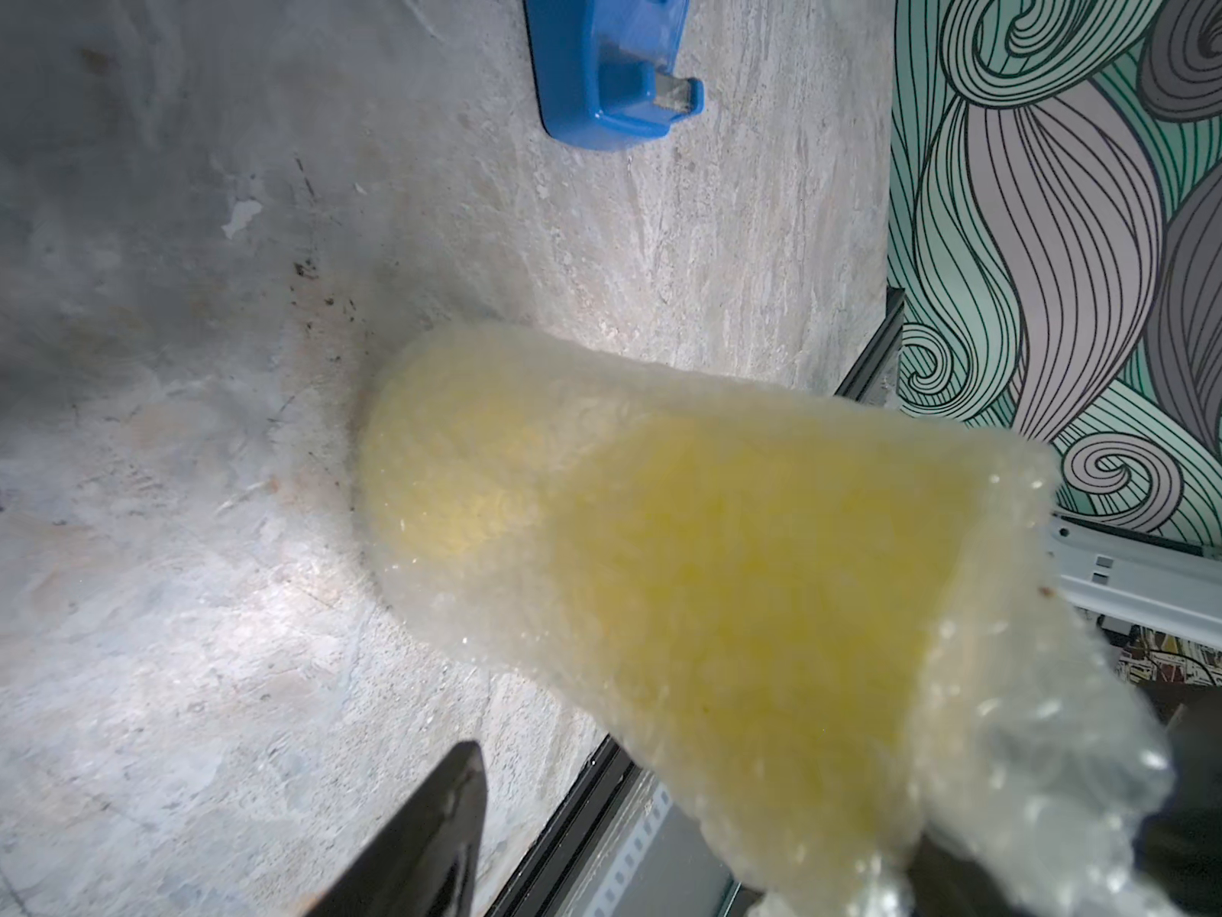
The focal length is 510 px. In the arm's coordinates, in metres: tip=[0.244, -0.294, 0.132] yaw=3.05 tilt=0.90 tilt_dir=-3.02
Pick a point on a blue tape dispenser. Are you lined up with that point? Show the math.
Blue tape dispenser: at (606, 46)
Going straight down, the gripper lands at: (388, 567)
Error right in the image ≈ 0.091 m
Error up in the image ≈ 0.153 m
Image right, in the arm's axes = (cos(yaw), sin(yaw)) = (cos(3.05), sin(3.05)) = (-0.996, 0.091)
Image up, in the arm's axes = (-sin(yaw), cos(yaw)) = (-0.091, -0.996)
Move = error right × image right + error up × image up = 0.091 × (-0.996, 0.091) + 0.153 × (-0.091, -0.996) = (-0.105, -0.144) m
Target = tip + move = (0.244, -0.294) + (-0.105, -0.144) = (0.139, -0.438) m
Distance to move = √((-0.105)² + (-0.144)²) = 0.178 m
Lined up (within 0.02 m)? 0.178 ≥ 0.02, so no
